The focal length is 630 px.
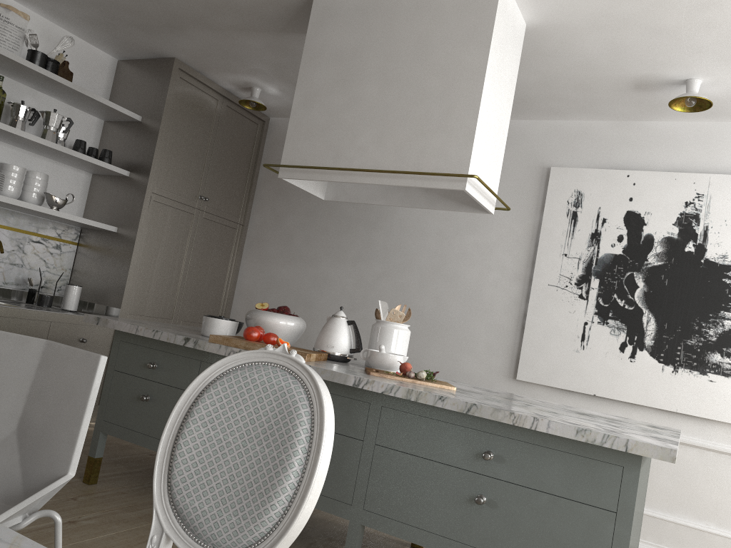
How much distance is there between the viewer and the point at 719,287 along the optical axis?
11.1ft

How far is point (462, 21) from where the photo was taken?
2.58m

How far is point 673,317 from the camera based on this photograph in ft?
11.3

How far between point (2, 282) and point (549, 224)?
3316 millimetres

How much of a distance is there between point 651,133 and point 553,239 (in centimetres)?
82

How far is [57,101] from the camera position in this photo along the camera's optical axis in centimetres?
399

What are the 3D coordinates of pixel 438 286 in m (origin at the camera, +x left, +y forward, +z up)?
(-0.48, 4.14, -0.08)

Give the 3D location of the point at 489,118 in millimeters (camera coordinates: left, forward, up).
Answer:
(-508, 2597, 640)

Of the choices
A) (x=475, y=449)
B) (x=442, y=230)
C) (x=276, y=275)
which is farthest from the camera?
(x=276, y=275)

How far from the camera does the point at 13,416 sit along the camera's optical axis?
1.33 meters

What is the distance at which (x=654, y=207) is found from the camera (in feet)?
11.8

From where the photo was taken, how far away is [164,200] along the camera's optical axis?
4186mm

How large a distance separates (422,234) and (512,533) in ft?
8.42

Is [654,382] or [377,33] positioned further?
[654,382]

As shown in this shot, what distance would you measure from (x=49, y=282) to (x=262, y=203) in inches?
63.3

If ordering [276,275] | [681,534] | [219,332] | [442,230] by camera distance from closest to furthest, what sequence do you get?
[219,332], [681,534], [442,230], [276,275]

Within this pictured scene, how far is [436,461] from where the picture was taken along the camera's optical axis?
2059mm

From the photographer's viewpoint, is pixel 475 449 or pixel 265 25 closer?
pixel 475 449

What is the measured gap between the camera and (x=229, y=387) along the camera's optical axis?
1.21m

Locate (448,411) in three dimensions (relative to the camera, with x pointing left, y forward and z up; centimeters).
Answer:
(-27, 207, -45)

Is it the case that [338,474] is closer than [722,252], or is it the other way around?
[338,474]

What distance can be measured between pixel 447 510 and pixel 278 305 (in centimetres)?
288

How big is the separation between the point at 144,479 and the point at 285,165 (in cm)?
161
